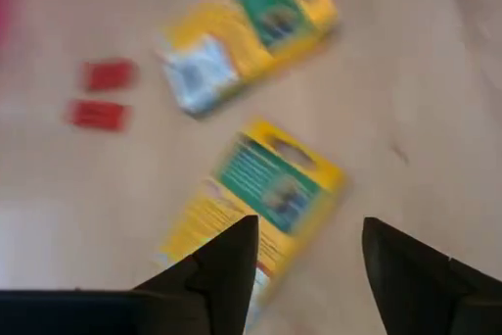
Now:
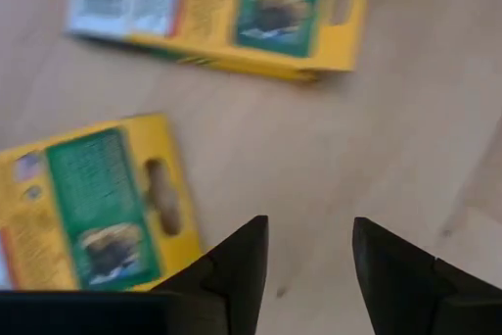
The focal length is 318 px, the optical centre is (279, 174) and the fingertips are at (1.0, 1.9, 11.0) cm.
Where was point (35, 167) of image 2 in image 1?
[221, 191]
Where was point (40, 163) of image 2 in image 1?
[221, 188]
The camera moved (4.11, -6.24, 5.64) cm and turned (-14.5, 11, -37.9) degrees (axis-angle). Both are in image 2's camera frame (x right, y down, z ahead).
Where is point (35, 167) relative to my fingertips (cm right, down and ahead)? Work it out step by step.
Same point in image 1: (221, 191)
Lens distortion: small
With the camera's turn undone = (221, 191) rotated by (14.5, -11, 37.9) degrees = (185, 50)
Parallax in x = 185 - 35 = 150 px
Pixels from centre = 185 - 279 = -94 px
Depth = (focal length * move right - pixels from centre * move ahead) / parallax = (318 * 4.11 - (-94) * 5.64) / 150 = (1306.98 - (-530.16)) / 150 = 1837.14 / 150 = 12.2 cm
Right of the camera ~ -9.5 cm
Down from the camera ~ -0.3 cm
From the fingertips = (right, down, depth) - fingertips = (-9.5, -0.3, 12.2) - (1.0, 1.9, 11.0) = (-10.5, -2.2, 1.2) cm
Between the fingers? no
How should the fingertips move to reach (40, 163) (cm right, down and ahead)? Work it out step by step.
Same point in image 1: (221, 188)
Lens distortion: small
With the camera's turn undone = (221, 188) rotated by (14.5, -11, 37.9) degrees = (187, 47)
Parallax in x = 187 - 40 = 147 px
Pixels from centre = 187 - 279 = -92 px
Depth = (focal length * move right - pixels from centre * move ahead) / parallax = (318 * 4.11 - (-92) * 5.64) / 147 = (1306.98 - (-518.88)) / 147 = 1825.86 / 147 = 12.4 cm
Right of the camera ~ -9.5 cm
Down from the camera ~ -0.5 cm
From the fingertips = (right, down, depth) - fingertips = (-9.5, -0.5, 12.4) - (1.0, 1.9, 11.0) = (-10.5, -2.4, 1.4) cm
Between the fingers? no
